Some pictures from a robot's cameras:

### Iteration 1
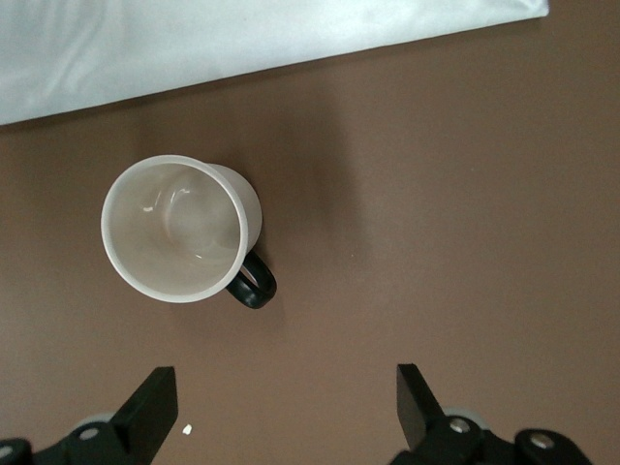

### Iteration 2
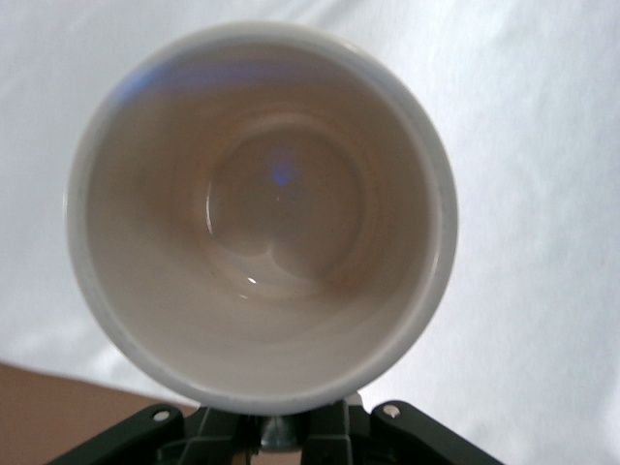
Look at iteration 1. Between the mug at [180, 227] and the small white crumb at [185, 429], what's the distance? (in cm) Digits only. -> 19
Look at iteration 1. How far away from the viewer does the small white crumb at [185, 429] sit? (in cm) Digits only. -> 35
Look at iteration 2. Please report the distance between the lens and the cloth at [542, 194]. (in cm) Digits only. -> 24
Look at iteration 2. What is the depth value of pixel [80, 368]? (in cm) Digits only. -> 24
